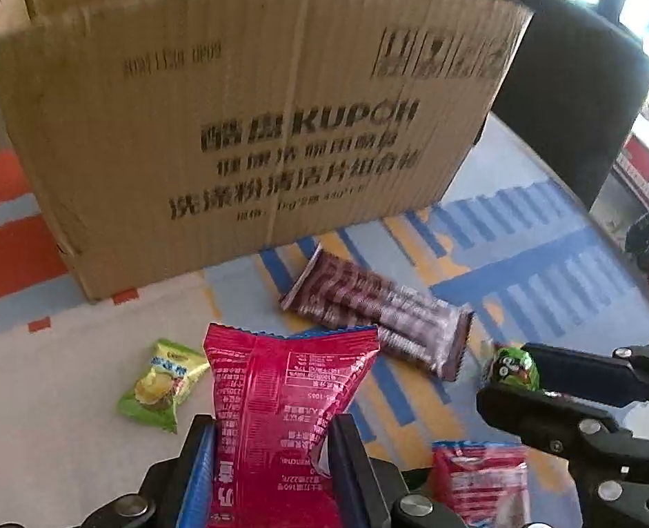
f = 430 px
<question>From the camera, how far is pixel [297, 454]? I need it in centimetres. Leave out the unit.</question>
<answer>10.3</answer>
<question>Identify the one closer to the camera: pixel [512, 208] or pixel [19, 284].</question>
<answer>pixel [19, 284]</answer>
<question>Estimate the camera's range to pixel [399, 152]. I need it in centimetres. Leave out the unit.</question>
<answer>21.5</answer>
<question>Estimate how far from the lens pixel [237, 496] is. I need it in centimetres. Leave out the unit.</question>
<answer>9.7</answer>
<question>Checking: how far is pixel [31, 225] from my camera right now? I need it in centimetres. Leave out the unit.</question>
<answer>22.3</answer>
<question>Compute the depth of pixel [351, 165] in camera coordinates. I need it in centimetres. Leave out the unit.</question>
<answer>20.6</answer>
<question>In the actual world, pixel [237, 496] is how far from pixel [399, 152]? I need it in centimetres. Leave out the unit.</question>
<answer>17.8</answer>
